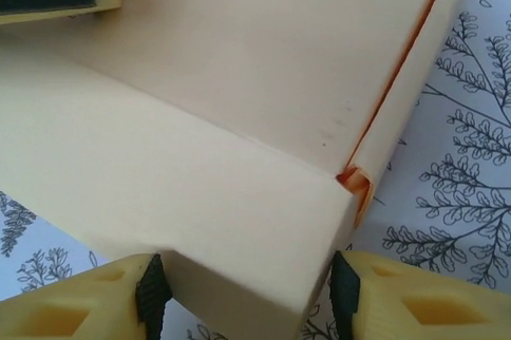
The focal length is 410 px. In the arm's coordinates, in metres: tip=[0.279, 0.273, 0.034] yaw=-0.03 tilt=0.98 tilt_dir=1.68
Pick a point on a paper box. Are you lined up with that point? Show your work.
Paper box: at (220, 177)
Spot straight below the gripper: (249, 271)
Error right in the picture ≈ -0.004 m
Error up in the picture ≈ 0.019 m
Picture right, in the arm's axes = (cos(yaw), sin(yaw)) = (cos(-0.03), sin(-0.03)) = (1.000, -0.030)
Picture up, in the arm's axes = (-sin(yaw), cos(yaw)) = (0.030, 1.000)
Move = error right × picture right + error up × picture up = -0.004 × (1.000, -0.030) + 0.019 × (0.030, 1.000) = (-0.003, 0.019) m
Goal = tip + move = (0.279, 0.273) + (-0.003, 0.019) = (0.276, 0.292) m
Length of the move = √((-0.003)² + 0.019²) = 0.019 m
Lined up (within 0.02 m)? 0.019 < 0.02, so yes
